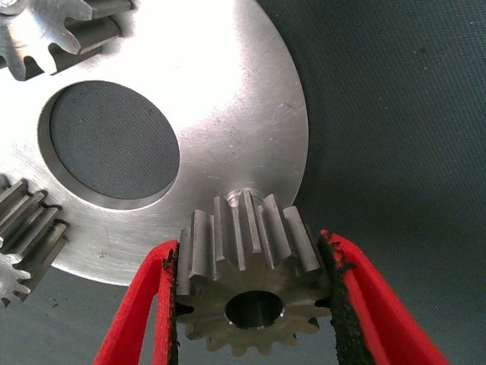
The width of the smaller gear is 3.8 centimeters.
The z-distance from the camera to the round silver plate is 10.1 centimeters.
